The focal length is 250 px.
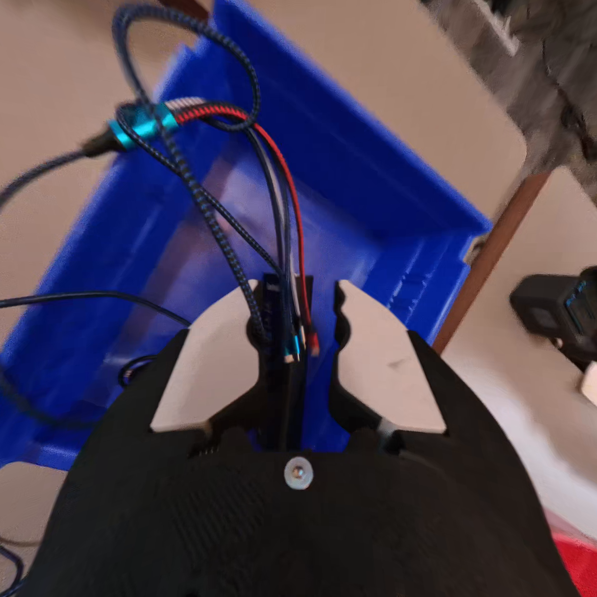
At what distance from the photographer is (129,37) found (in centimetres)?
19.1

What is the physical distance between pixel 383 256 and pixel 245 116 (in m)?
0.19

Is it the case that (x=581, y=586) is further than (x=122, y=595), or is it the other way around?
(x=581, y=586)

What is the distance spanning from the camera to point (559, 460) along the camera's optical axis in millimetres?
389

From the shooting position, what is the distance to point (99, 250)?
13.2cm

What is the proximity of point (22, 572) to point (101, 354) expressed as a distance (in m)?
0.21

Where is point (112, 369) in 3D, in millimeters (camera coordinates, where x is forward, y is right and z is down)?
(213, -158, 60)

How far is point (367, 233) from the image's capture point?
26.3cm

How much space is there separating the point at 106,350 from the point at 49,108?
0.18 m

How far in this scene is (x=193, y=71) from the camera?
0.419ft

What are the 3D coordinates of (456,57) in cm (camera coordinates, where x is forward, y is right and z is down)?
(26.8, 16.9, -25.7)

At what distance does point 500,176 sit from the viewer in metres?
0.30

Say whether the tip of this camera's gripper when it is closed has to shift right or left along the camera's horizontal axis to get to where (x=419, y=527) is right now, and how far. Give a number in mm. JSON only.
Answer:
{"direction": "right", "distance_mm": 21}

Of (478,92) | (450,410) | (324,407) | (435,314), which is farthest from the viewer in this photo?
(478,92)

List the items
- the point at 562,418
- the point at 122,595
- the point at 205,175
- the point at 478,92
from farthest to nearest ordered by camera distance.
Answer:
the point at 562,418 → the point at 478,92 → the point at 205,175 → the point at 122,595

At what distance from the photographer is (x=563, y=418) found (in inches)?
14.87

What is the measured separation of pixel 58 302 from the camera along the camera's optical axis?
0.403 feet

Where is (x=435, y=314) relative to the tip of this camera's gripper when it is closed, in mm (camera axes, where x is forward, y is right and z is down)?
(36, 99, 19)

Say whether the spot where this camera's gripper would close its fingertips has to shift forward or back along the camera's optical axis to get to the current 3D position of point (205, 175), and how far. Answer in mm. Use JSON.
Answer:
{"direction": "forward", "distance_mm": 66}

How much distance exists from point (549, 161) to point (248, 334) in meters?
1.85

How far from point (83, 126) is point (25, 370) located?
0.591 feet

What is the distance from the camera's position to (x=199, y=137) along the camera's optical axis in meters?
0.17

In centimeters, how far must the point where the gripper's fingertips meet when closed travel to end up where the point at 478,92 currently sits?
32.9

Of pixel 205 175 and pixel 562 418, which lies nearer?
pixel 205 175

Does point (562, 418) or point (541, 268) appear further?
point (562, 418)

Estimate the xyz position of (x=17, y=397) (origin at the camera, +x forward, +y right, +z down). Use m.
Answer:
(0.124, -0.139, 0.049)

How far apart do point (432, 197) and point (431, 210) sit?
0.61 inches
